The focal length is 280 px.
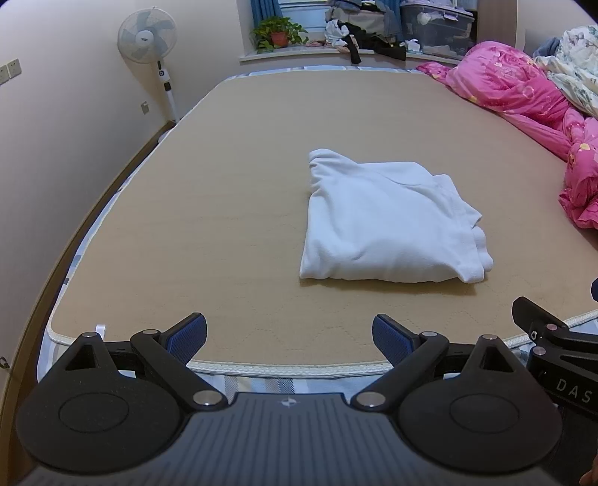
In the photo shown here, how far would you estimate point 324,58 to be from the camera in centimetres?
185.3

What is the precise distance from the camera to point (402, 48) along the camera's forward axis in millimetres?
1669

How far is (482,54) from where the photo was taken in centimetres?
96.6

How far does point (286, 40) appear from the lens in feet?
6.42

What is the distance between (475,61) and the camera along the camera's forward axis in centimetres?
98.0

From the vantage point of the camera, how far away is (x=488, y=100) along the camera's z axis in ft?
3.04

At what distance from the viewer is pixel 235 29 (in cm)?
164.7

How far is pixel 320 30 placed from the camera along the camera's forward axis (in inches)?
77.44

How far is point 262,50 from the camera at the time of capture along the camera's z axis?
1940 millimetres
